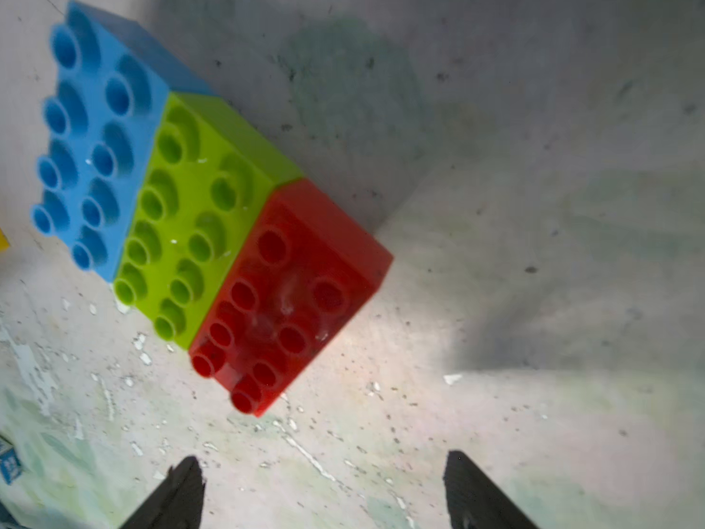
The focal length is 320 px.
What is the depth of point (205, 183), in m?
0.079
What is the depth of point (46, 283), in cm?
19.7
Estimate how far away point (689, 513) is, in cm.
10.3
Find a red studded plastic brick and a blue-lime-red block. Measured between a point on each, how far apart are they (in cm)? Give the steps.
Red studded plastic brick: pixel (309, 268), depth ≈ 7.5 cm
Blue-lime-red block: pixel (119, 73), depth ≈ 7.4 cm
Difference in the image plane ≈ 6.1 cm
Depth difference = 7.5 - 7.4 = 0.1 cm
Straight-line distance = √(difference in the image plane² + depth difference²) = √(6.1² + 0.1²) = 6.1 cm
